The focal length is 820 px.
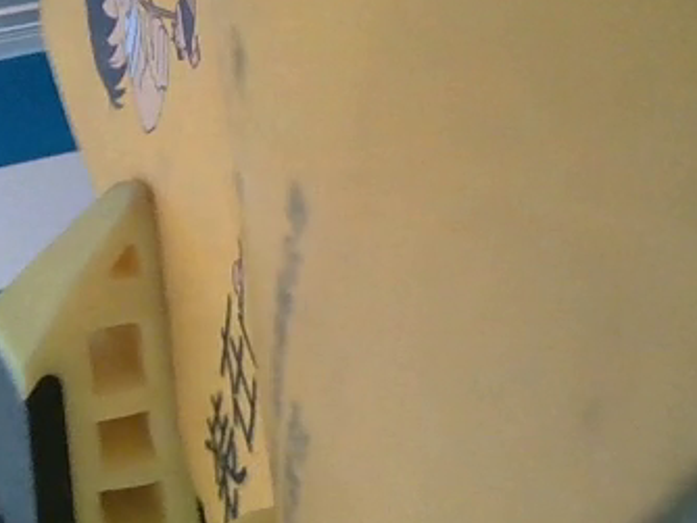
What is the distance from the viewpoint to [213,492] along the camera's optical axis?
118 millimetres

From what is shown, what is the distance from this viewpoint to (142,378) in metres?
0.126

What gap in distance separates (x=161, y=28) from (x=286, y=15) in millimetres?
55

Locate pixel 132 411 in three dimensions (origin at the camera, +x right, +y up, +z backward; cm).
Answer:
(-3.3, -2.3, -12.5)

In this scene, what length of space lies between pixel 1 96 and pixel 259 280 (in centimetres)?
74.3

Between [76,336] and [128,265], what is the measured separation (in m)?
0.013

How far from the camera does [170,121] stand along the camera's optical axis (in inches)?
4.72

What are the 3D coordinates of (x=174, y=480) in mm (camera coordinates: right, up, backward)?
(-27, -34, -126)

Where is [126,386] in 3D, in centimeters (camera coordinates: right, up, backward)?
(-3.4, -1.9, -12.6)

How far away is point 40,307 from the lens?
0.421 feet

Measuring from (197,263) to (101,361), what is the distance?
0.082 ft

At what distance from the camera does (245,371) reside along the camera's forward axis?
10.1 centimetres

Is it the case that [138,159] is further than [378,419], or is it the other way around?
[138,159]

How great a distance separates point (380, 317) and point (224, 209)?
0.151 feet

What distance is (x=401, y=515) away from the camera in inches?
2.38

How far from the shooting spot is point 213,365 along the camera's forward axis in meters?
0.112

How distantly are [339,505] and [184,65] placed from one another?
7.0 cm

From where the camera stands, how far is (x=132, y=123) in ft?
0.461

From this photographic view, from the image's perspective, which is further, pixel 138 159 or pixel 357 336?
pixel 138 159

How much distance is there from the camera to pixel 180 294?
4.84 inches
